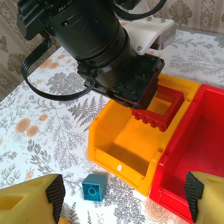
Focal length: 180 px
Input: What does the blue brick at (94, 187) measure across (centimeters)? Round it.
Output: 4 centimeters
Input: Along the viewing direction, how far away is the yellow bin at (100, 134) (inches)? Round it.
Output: 12 inches
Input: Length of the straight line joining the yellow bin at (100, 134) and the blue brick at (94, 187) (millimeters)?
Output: 85 millimeters
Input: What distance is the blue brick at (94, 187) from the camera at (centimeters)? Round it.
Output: 29 centimeters
